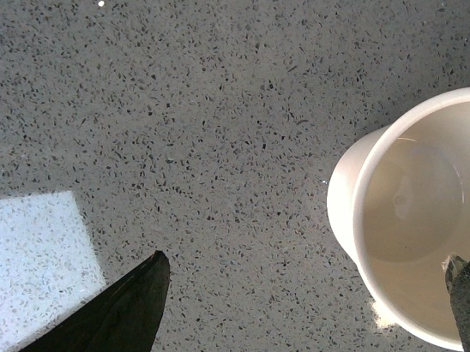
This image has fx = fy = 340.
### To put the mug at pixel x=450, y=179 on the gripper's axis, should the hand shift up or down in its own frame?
down

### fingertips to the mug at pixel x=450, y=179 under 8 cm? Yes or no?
no

